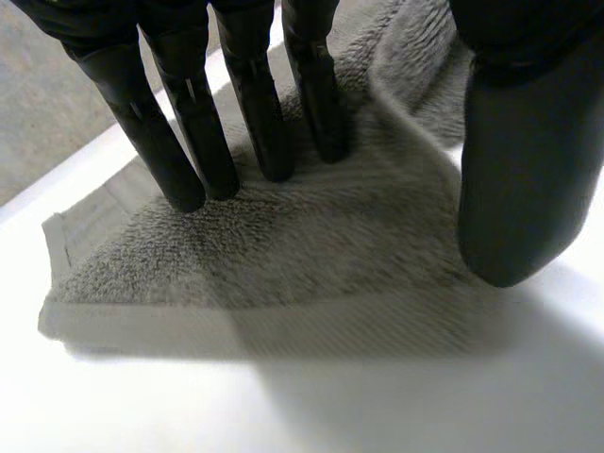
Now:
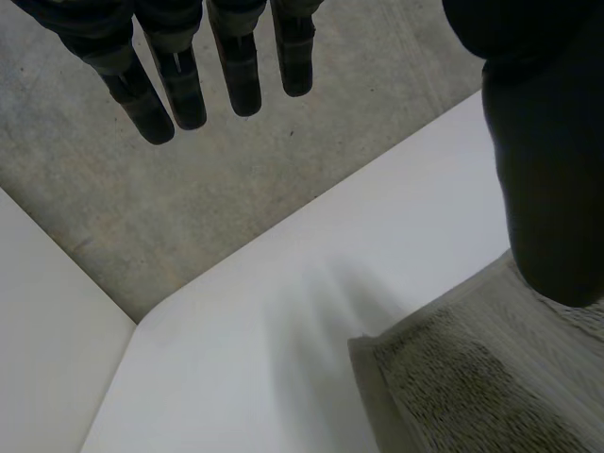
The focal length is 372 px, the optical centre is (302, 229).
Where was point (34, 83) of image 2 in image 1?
out of view
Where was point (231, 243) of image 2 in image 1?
[55, 155]
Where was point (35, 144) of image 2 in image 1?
out of view
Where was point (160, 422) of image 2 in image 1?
out of view
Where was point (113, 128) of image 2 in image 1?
out of view
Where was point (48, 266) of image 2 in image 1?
out of view
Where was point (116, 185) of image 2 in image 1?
out of view
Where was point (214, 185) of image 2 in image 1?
[26, 100]
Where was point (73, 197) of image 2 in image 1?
out of view
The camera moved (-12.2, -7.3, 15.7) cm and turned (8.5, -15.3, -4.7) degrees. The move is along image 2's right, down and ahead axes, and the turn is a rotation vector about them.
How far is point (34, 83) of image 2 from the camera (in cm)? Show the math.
Match in image 1: out of view, so can't triangulate
Depth by eye ≈ 45.5 cm
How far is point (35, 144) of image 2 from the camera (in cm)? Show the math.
Match in image 1: out of view, so can't triangulate
Depth by eye ≈ 47.5 cm
